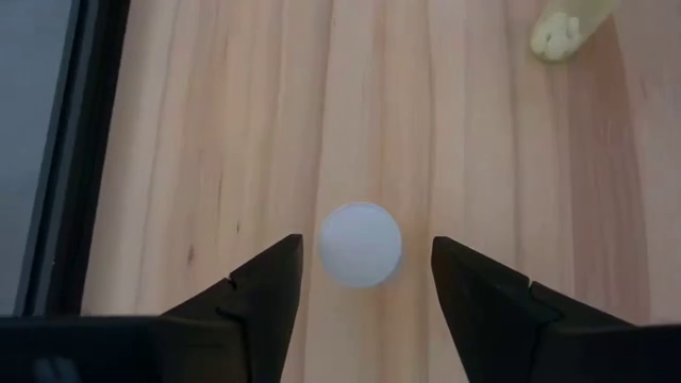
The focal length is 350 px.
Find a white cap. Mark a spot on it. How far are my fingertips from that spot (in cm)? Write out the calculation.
Where the fingertips would meet: at (374, 255), depth ~ 11.0 cm
White cap: at (360, 237), depth ~ 10.0 cm
Ahead = object depth - fingertip depth = 10.0 - 11.0 = -1.0 cm
Right of the fingertips ~ -0.5 cm
Down from the fingertips ~ -0.7 cm
Straight-line distance = sqrt(ahead**2 + right**2 + down**2) = sqrt((-1.0)**2 + (-0.5)**2 + (-0.7)**2) = 1.3 cm
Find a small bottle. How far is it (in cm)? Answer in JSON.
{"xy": [570, 19], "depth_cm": 14.5}
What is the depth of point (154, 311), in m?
0.177
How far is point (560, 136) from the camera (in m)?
0.153
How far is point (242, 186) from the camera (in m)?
0.178
